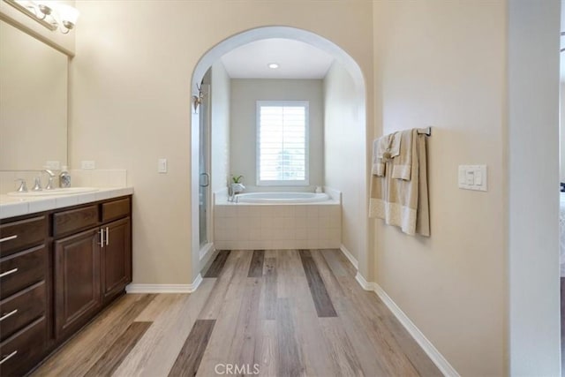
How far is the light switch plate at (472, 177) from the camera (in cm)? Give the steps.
Edge pixels: (458, 177), (486, 177)
Actual span ≈ 12.9 cm
Span in the image = 486 - 458 = 28 px
Focal length ≈ 280 px
Distance = focal length · actual span / span in the image = 280 · 12.9 / 28 = 129.0 cm
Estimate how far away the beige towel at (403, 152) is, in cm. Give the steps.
Edge pixels: (403, 130), (402, 179)
Actual span ≈ 30.7 cm
Span in the image = √((403 - 402)² + (179 - 130)²) = 49 px
Distance = focal length · actual span / span in the image = 280 · 30.7 / 49 = 175.4 cm
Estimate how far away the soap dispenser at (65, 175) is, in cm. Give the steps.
Edge pixels: (65, 165), (64, 187)
Actual span ≈ 18.3 cm
Span in the image = √((65 - 64)² + (187 - 165)²) = 22 px
Distance = focal length · actual span / span in the image = 280 · 18.3 / 22 = 232.9 cm
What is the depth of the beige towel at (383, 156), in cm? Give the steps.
Edge pixels: (387, 134), (384, 176)
Actual span ≈ 30.5 cm
Span in the image = √((387 - 384)² + (176 - 134)²) = 42 px
Distance = focal length · actual span / span in the image = 280 · 30.5 / 42 = 203.3 cm
